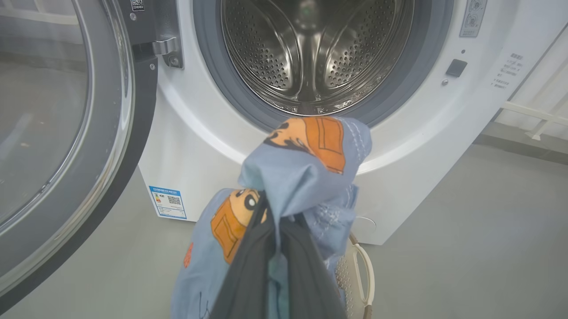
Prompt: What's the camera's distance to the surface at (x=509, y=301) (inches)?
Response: 20.1 inches from the camera.

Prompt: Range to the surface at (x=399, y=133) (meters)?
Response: The camera is 0.365 meters from the surface at (x=399, y=133).

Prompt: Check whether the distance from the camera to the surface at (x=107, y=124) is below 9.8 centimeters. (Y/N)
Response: N

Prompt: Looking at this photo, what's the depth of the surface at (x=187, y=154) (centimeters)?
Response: Around 39.3 centimeters.

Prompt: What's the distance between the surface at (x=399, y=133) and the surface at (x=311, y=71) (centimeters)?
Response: About 33.1 centimeters apart.

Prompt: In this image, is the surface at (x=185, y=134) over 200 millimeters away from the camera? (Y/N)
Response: Y

